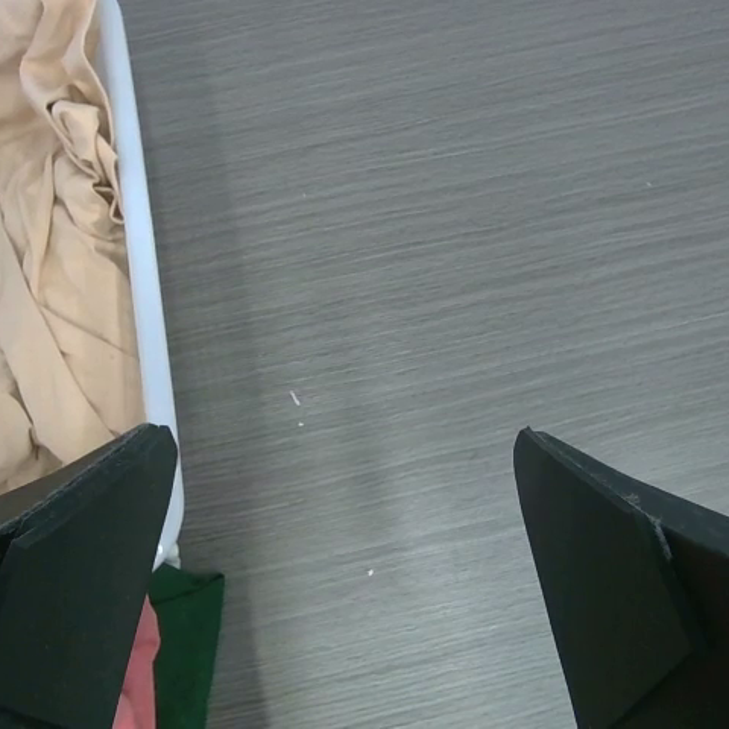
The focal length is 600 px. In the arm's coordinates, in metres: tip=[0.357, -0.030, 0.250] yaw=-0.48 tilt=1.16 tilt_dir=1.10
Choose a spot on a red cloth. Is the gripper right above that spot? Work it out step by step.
Red cloth: at (137, 699)
Spot straight below the gripper: (354, 499)
Offset right in the picture ≈ -0.095 m
Offset up in the picture ≈ -0.092 m
Picture right, in the arm's axes = (cos(yaw), sin(yaw)) = (cos(-0.48), sin(-0.48)) = (0.887, -0.462)
Picture up, in the arm's axes = (-sin(yaw), cos(yaw)) = (0.462, 0.887)
Move = offset right * picture right + offset up * picture up = -0.095 * (0.887, -0.462) + (-0.092) * (0.462, 0.887) = (-0.127, -0.038) m
New position = tip + move = (0.357, -0.030) + (-0.127, -0.038) = (0.230, -0.068) m
Length of the move = sqrt((-0.127)^2 + (-0.038)^2) = 0.133 m
Lined up (within 0.02 m)? 0.133 >= 0.02, so no
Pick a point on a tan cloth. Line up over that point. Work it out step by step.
Tan cloth: at (6, 368)
Spot straight below the gripper: (354, 499)
Offset right in the picture ≈ -0.197 m
Offset up in the picture ≈ 0.070 m
Picture right, in the arm's axes = (cos(yaw), sin(yaw)) = (cos(-0.48), sin(-0.48)) = (0.887, -0.462)
Picture up, in the arm's axes = (-sin(yaw), cos(yaw)) = (0.462, 0.887)
Move = offset right * picture right + offset up * picture up = -0.197 * (0.887, -0.462) + 0.070 * (0.462, 0.887) = (-0.142, 0.153) m
New position = tip + move = (0.357, -0.030) + (-0.142, 0.153) = (0.215, 0.123) m
Length of the move = sqrt((-0.142)^2 + 0.153^2) = 0.209 m
Lined up before moving (within 0.02 m)? 0.209 >= 0.02, so no
